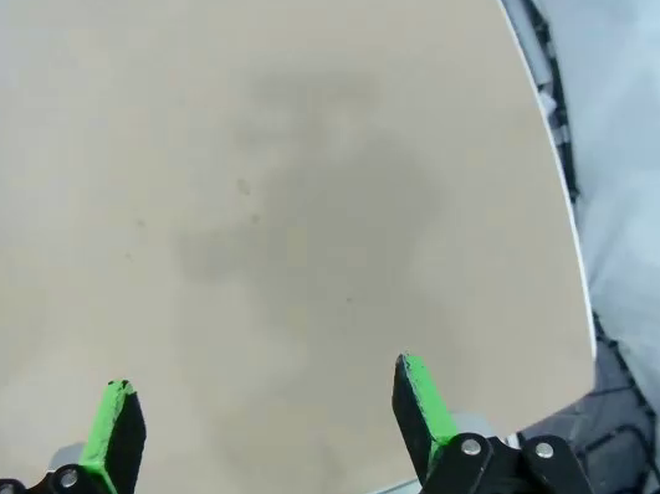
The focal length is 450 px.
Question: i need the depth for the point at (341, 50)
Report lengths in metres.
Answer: 0.293

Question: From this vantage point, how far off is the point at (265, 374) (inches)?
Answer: 13.5

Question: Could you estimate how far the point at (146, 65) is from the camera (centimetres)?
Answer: 29.6

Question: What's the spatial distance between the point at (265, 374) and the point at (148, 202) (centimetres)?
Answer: 16.0

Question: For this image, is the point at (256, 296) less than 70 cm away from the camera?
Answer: Yes

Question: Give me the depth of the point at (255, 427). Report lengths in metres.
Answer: 0.355

